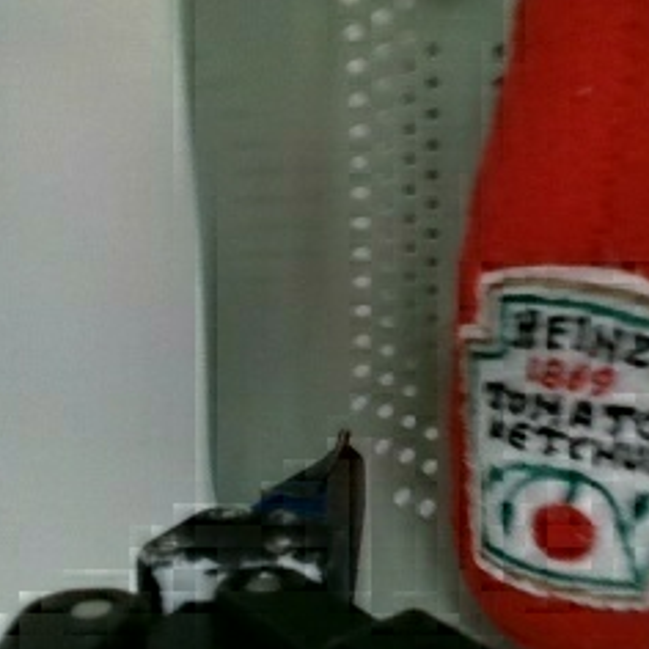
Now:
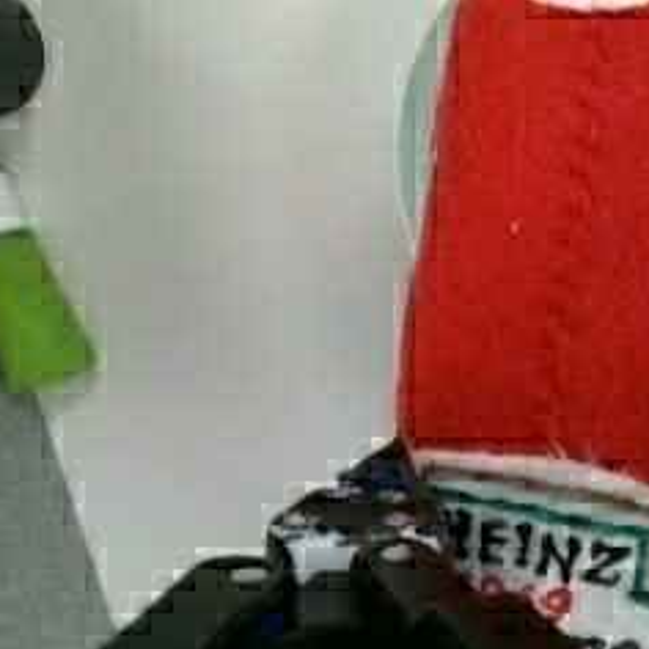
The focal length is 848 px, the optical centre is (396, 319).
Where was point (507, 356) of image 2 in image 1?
moved
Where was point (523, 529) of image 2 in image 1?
moved
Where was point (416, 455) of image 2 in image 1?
moved
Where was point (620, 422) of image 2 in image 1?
moved
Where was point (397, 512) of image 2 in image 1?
on the gripper
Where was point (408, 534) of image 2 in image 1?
on the gripper
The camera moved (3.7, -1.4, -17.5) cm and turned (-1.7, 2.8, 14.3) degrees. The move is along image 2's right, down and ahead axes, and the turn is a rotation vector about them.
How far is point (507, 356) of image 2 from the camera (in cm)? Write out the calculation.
Same point in image 1: it moved, so can't triangulate
Depth ~ 14.6 cm
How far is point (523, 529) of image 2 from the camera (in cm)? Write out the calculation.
Same point in image 1: it moved, so can't triangulate
Depth ~ 13.7 cm
